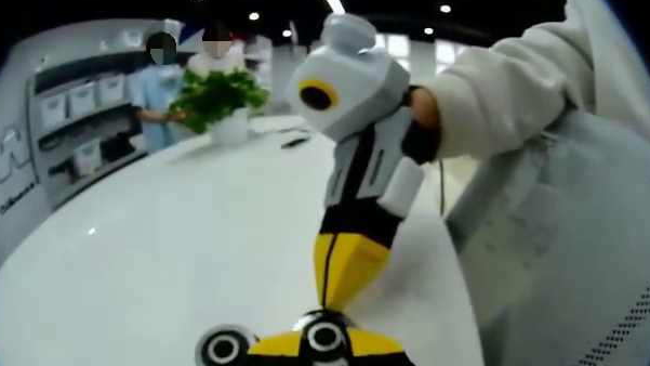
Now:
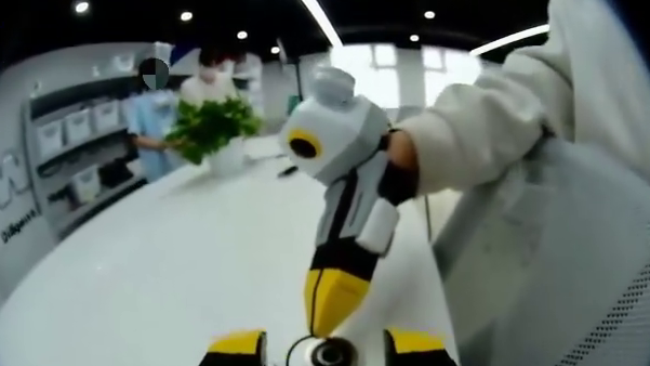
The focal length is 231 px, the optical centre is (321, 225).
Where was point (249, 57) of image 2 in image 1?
[260, 39]
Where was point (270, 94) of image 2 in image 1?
[280, 76]
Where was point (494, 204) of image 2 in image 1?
[516, 177]
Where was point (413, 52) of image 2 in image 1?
[426, 45]
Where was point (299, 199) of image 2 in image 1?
[304, 170]
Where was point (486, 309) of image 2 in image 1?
[505, 293]
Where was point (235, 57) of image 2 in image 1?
[245, 38]
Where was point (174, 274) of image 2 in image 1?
[160, 236]
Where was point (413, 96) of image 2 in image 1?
hidden
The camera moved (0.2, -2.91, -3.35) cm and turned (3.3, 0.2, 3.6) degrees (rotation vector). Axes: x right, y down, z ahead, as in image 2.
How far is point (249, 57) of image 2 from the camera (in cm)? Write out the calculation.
Same point in image 1: (260, 39)
Lens distortion: too large to triangulate
Depth ≈ 351.0 cm
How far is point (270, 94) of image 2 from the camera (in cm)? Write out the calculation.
Same point in image 1: (280, 76)
Lens distortion: too large to triangulate
Depth ≈ 411.9 cm
